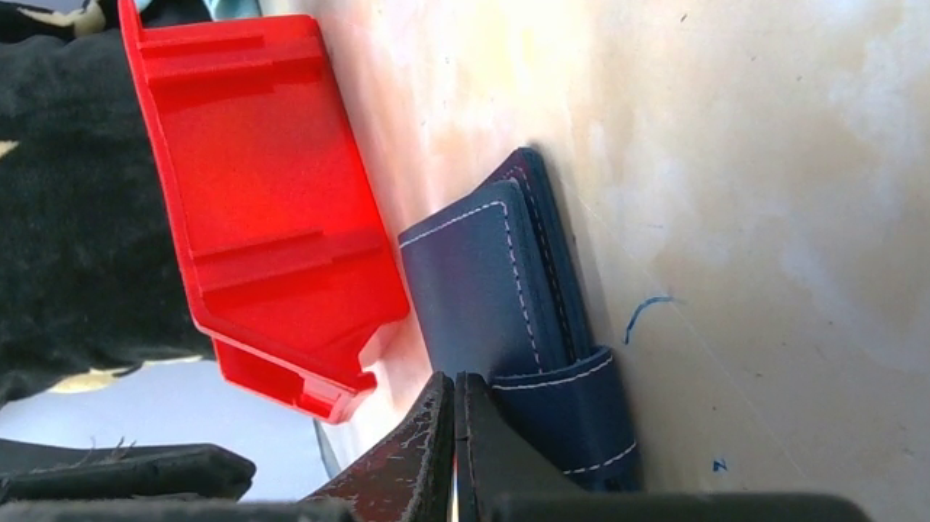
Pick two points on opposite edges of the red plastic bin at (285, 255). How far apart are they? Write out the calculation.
Actual span ~ 7.8 cm
Opposite edges: (172, 227), (363, 171)
Span in pixels = sqrt((363 - 172)**2 + (227 - 171)**2) = 199 px
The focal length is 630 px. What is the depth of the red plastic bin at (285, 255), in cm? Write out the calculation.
Distance = focal length * actual span / span in pixels = 630 * 7.8 / 199 = 24.7 cm
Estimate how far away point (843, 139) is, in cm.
6.8
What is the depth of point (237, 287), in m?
0.226
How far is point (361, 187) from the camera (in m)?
0.262
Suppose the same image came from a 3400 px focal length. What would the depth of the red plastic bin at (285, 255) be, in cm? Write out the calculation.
Distance = focal length * actual span / span in pixels = 3400 * 7.8 / 199 = 133.3 cm
